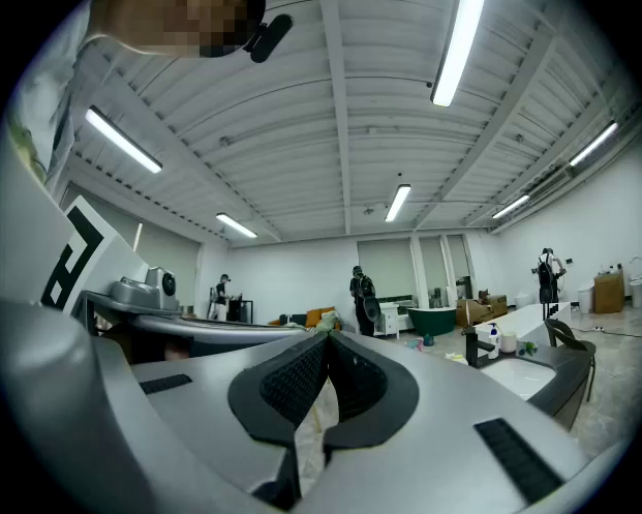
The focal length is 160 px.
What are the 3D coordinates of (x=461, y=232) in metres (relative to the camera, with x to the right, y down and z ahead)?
(3.939, -0.701, 3.452)

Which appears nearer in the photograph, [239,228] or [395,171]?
[395,171]

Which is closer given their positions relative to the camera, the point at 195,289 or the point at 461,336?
the point at 461,336

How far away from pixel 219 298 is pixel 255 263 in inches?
52.06

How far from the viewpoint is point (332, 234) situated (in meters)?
3.901

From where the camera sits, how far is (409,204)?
2.847 metres

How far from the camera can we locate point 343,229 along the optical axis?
3883 millimetres

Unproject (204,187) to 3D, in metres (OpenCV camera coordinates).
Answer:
(-1.884, -1.106, 2.080)

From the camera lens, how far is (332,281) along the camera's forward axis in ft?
12.417

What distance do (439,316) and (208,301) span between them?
5.401 metres

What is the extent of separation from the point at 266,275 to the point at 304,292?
1143 millimetres

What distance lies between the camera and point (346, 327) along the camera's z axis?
137.21 inches

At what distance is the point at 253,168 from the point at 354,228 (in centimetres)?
268.9

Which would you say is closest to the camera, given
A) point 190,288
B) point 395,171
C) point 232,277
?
point 395,171

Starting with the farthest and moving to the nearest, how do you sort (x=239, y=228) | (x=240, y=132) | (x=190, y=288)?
(x=190, y=288) > (x=239, y=228) > (x=240, y=132)

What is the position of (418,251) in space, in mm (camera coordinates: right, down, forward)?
(2504, -134, 3637)

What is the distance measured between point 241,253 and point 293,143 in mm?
3644

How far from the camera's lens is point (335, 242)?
401.3 cm

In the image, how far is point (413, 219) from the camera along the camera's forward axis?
3527 mm

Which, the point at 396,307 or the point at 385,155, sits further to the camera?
the point at 396,307

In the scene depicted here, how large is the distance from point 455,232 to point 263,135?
192.51 inches

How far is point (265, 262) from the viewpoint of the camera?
415.9cm

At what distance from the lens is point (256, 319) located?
3.822m
